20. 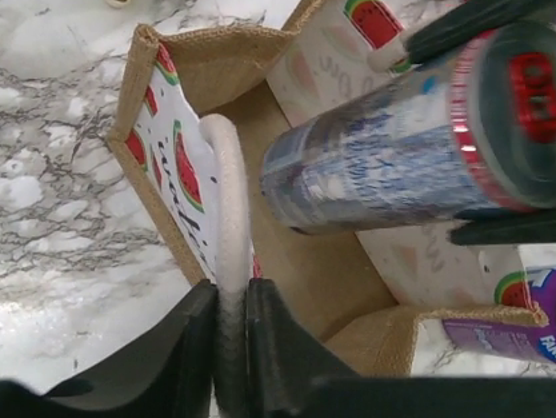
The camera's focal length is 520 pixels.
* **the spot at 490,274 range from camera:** 28.7 cm
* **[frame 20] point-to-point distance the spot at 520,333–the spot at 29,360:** 31.4 cm
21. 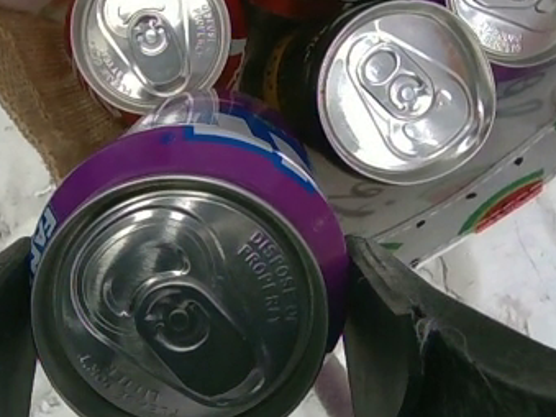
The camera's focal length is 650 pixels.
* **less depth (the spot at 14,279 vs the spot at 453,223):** the spot at 14,279
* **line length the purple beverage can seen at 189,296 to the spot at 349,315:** 3.5 cm
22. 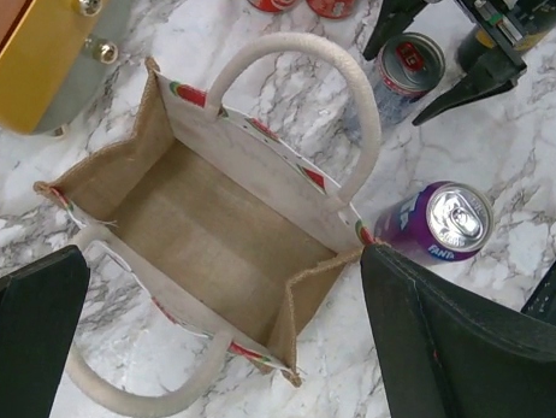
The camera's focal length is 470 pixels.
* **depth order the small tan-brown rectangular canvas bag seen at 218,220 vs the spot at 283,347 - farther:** the small tan-brown rectangular canvas bag seen at 218,220
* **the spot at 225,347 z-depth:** 27.6 cm
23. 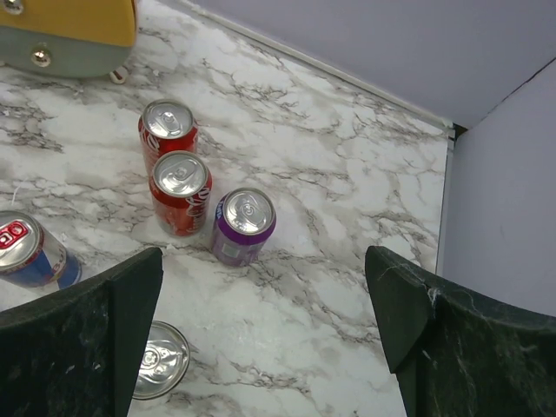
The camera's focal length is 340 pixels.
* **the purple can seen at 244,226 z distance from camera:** 34.8 cm
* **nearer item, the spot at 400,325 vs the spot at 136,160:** the spot at 400,325
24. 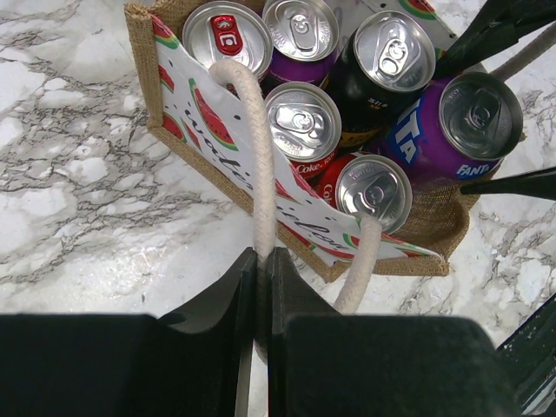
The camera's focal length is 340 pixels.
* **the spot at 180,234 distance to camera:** 29.9 cm
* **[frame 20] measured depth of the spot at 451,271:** 32.0 cm
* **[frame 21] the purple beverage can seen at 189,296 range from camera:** 11.5 cm
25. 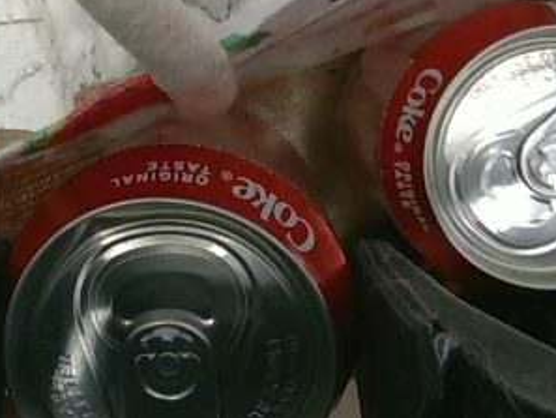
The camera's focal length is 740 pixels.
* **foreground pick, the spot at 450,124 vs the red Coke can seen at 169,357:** the red Coke can seen at 169,357
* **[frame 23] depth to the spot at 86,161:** 44.7 cm
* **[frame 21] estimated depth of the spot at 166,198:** 11.3 cm
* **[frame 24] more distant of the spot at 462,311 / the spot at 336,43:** the spot at 462,311
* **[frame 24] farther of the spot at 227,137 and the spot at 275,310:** the spot at 227,137
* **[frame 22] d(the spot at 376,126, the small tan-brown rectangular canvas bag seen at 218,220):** 24.4 cm
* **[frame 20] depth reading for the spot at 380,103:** 16.7 cm
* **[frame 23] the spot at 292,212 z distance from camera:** 49.7 cm
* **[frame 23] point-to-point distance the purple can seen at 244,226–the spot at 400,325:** 25.1 cm
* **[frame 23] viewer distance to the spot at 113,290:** 10.2 cm
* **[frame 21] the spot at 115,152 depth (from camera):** 12.0 cm
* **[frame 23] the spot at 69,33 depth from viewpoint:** 39.2 cm
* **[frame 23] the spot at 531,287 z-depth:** 40.2 cm
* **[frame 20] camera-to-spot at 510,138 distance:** 13.7 cm
